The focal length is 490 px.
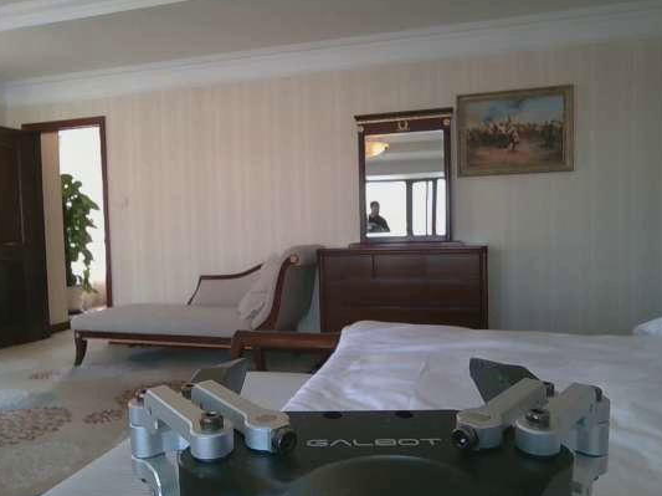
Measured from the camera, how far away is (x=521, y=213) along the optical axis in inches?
139.88

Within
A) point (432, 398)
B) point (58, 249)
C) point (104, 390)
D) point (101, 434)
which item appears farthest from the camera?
point (58, 249)

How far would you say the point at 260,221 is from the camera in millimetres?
4055

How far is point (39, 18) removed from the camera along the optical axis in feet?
10.90

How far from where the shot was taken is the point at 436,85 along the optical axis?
3.67m

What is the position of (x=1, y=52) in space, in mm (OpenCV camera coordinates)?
(-2584, -1531, 3847)

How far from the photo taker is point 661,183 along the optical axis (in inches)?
130.67

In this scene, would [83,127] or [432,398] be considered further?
[83,127]

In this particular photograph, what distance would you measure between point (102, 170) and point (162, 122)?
73.4 cm

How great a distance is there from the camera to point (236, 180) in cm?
409.2

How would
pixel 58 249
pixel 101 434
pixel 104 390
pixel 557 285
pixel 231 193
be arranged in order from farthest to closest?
1. pixel 58 249
2. pixel 231 193
3. pixel 557 285
4. pixel 104 390
5. pixel 101 434

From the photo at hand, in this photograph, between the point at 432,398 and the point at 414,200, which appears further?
the point at 414,200

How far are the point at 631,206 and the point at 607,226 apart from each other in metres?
0.20

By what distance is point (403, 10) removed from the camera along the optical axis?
10.921 ft

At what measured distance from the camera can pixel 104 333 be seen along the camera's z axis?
366.9 cm

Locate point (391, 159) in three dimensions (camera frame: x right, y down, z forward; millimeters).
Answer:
(460, -667, 3727)

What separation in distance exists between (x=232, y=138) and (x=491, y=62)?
6.869 feet

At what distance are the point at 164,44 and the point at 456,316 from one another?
9.719ft

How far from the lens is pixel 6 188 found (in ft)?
14.27

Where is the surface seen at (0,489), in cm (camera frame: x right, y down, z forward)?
(-131.3, 95.9, 191.7)

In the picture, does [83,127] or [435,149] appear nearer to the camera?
[435,149]

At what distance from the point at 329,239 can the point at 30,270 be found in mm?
2862

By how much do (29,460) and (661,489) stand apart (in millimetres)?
2416
